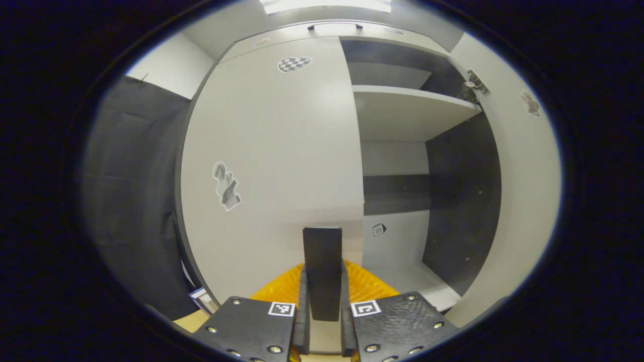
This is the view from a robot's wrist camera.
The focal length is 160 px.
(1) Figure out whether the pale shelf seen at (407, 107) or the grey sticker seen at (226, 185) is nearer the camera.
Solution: the grey sticker
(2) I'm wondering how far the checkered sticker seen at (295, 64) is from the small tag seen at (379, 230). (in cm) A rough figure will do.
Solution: about 49 centimeters
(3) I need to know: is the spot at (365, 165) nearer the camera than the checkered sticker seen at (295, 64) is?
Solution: no
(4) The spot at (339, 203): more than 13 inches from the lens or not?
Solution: no
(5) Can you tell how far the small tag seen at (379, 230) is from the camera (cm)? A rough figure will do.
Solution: about 44 centimeters
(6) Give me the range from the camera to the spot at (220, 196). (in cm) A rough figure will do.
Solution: about 17 centimeters
